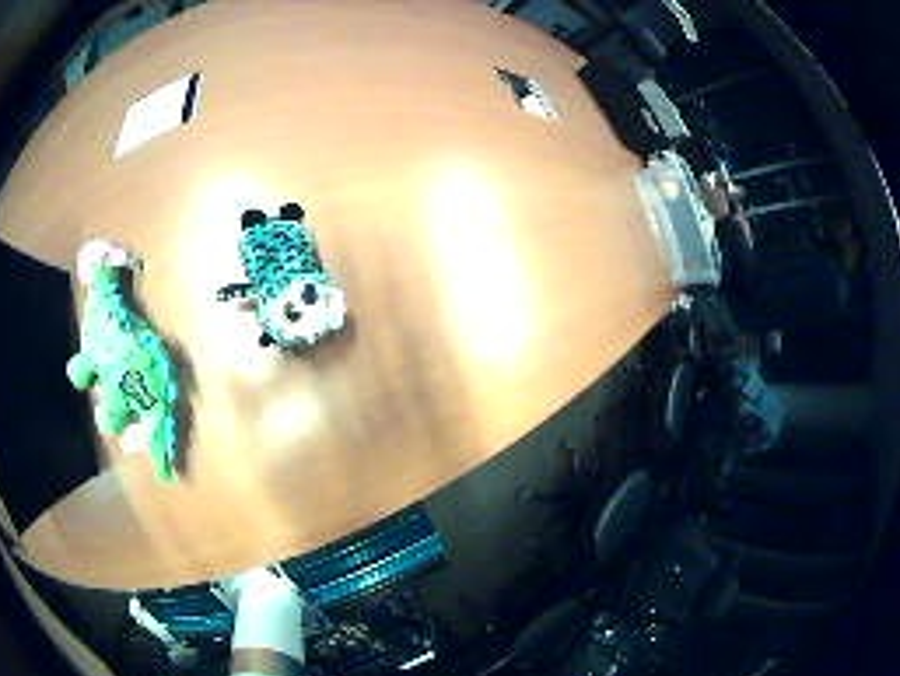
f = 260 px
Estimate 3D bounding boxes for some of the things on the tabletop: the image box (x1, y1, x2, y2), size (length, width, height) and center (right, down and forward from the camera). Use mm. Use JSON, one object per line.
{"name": "teal leopard plush toy", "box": [217, 203, 347, 354], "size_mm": [146, 107, 77], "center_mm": [-169, -54, 220]}

